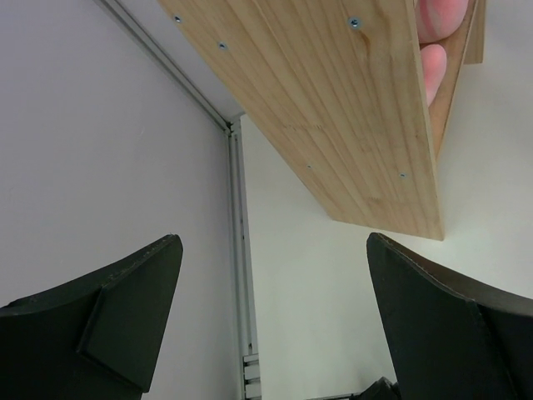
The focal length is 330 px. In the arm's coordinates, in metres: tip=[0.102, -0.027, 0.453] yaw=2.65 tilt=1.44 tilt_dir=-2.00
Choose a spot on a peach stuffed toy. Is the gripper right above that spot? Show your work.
Peach stuffed toy: at (439, 17)
Going straight down, the gripper lands at: (412, 353)
Offset right in the image ≈ 0.143 m
Offset up in the image ≈ 0.337 m
Image right, in the arm's axes = (cos(yaw), sin(yaw)) = (cos(2.65), sin(2.65)) = (-0.882, 0.472)
Image up, in the arm's axes = (-sin(yaw), cos(yaw)) = (-0.472, -0.882)
Move = offset right × image right + offset up × image up = 0.143 × (-0.882, 0.472) + 0.337 × (-0.472, -0.882) = (-0.285, -0.230) m
New position = tip + move = (0.102, -0.027) + (-0.285, -0.230) = (-0.183, -0.257) m
Length of the move = √((-0.285)² + (-0.230)²) = 0.366 m
Lined up (within 0.02 m)? 0.366 ≥ 0.02, so no
